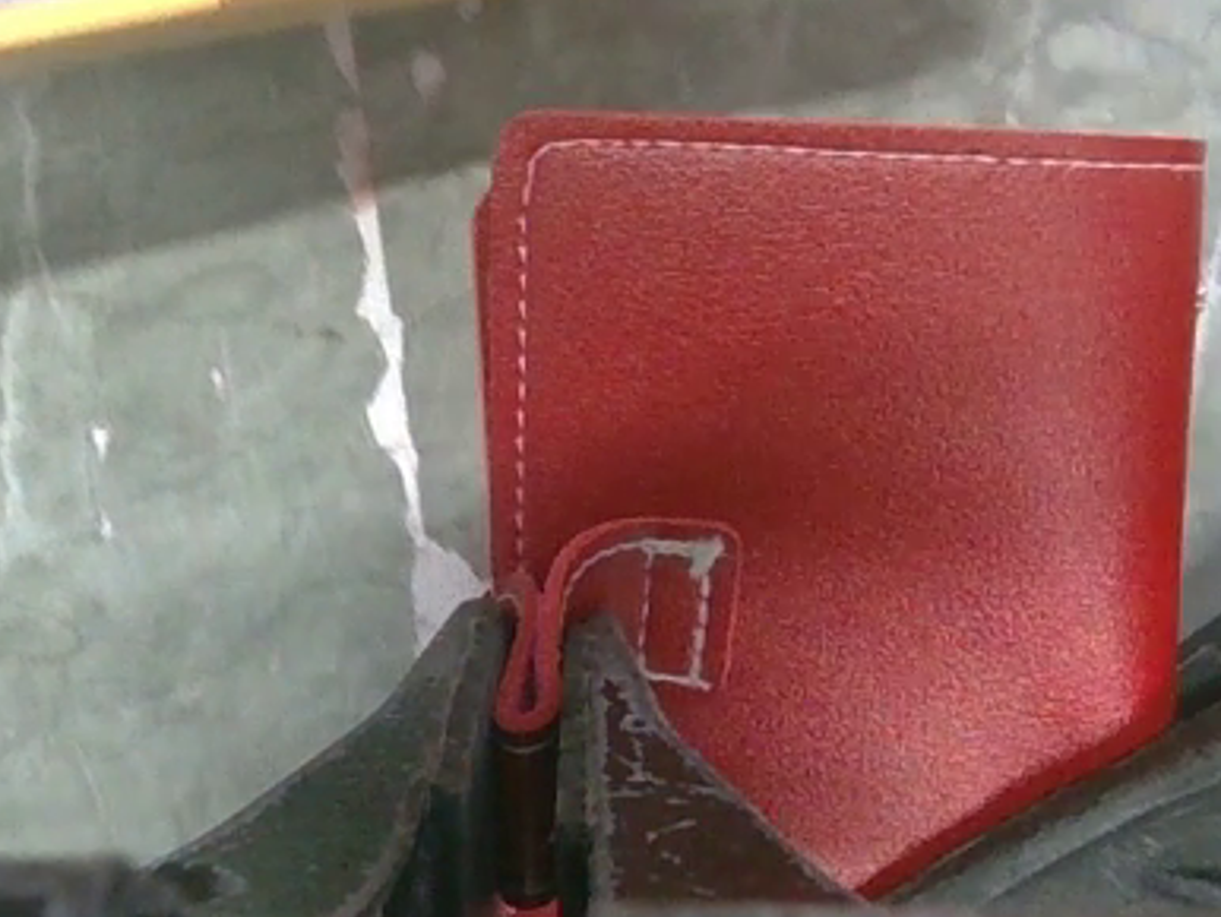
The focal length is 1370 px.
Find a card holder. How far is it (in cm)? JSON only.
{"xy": [842, 425], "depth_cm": 14.5}
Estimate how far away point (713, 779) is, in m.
0.10
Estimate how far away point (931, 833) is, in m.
0.16
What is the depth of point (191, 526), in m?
0.15
